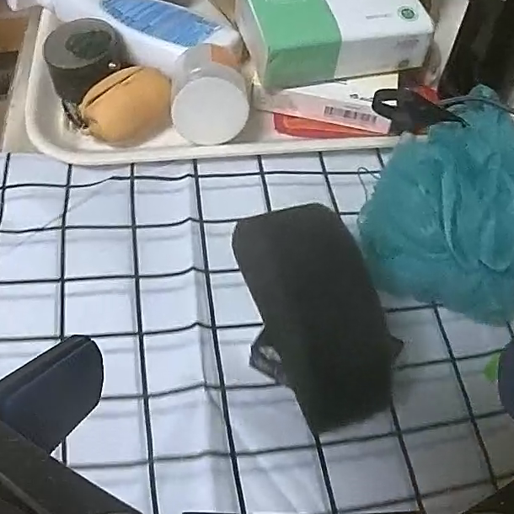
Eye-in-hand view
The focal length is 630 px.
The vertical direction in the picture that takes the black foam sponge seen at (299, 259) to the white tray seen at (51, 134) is up.
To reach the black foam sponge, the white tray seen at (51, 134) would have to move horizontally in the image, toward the right.
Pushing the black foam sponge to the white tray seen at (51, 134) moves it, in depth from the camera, farther
